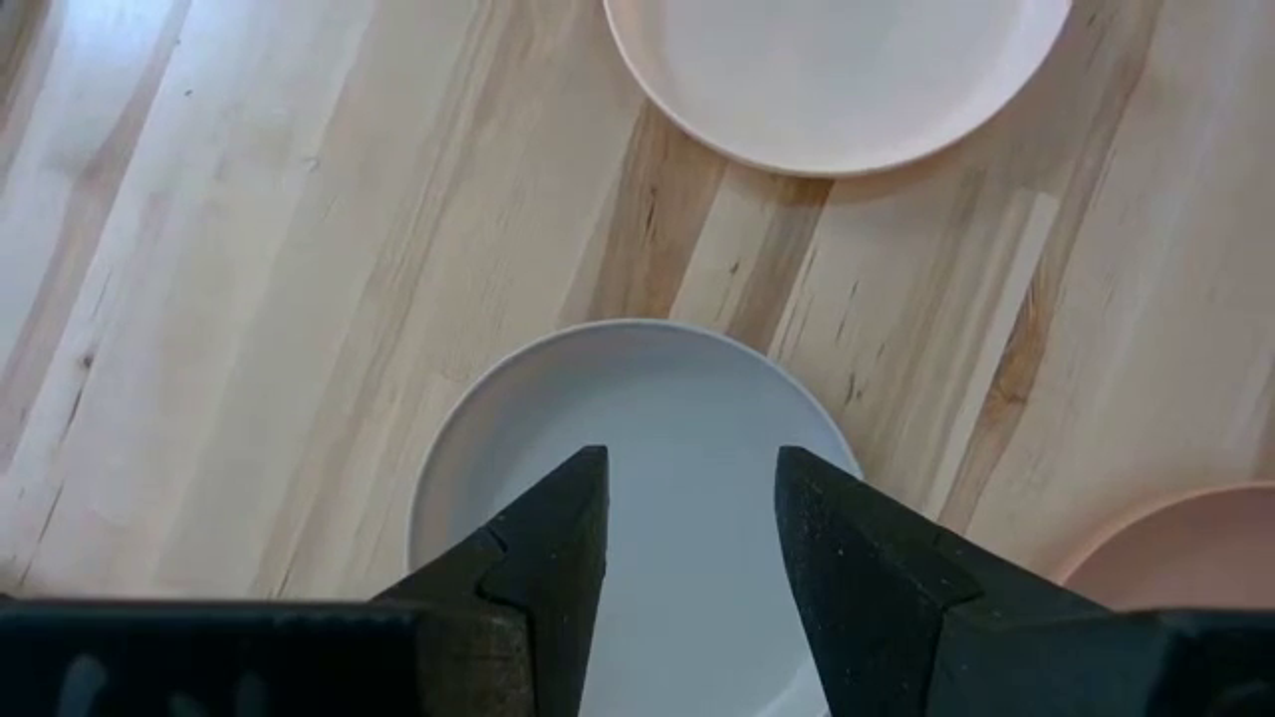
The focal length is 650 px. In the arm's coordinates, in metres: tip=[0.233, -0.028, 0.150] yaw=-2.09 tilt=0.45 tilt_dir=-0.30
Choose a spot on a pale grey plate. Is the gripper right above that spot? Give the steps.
Pale grey plate: at (638, 449)
Where the gripper would land: (708, 442)
Gap right in the picture ~ -0.029 m
Gap up in the picture ~ -0.003 m
Picture right, in the arm's axes = (cos(yaw), sin(yaw)) = (cos(-2.09), sin(-2.09)) = (-0.496, -0.868)
Picture up, in the arm's axes = (-sin(yaw), cos(yaw)) = (0.868, -0.496)
Move = gap right * picture right + gap up * picture up = -0.029 * (-0.496, -0.868) + (-0.003) * (0.868, -0.496) = (0.012, 0.027) m
Goal = tip + move = (0.233, -0.028) + (0.012, 0.027) = (0.245, -0.001) m
Length of the move = sqrt(0.012**2 + 0.027**2) = 0.030 m
Lined up (within 0.02 m)? 0.030 >= 0.02, so no
